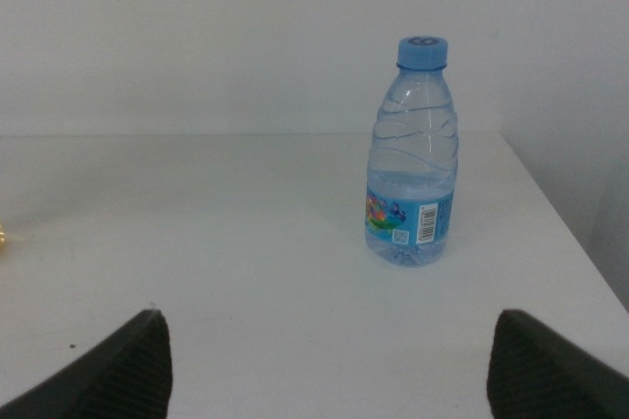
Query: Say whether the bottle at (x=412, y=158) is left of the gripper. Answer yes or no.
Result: No.
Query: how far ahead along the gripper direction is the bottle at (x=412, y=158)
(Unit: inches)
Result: 9.8 inches.
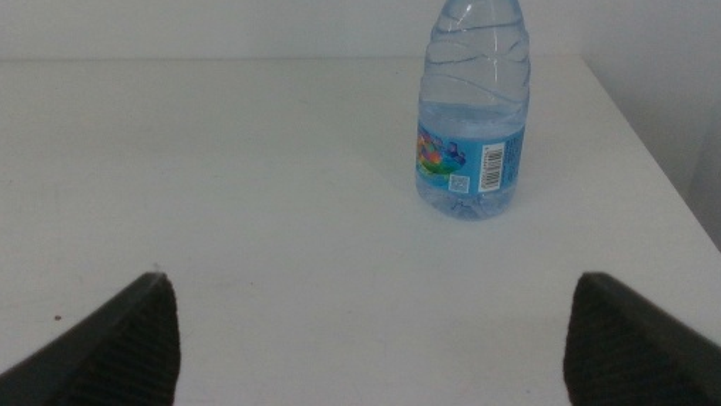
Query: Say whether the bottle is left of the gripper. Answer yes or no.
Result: No.
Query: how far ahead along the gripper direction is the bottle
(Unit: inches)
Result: 9.8 inches.
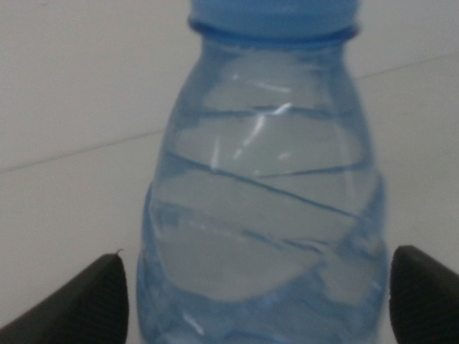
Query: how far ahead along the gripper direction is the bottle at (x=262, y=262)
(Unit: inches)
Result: 4.0 inches.
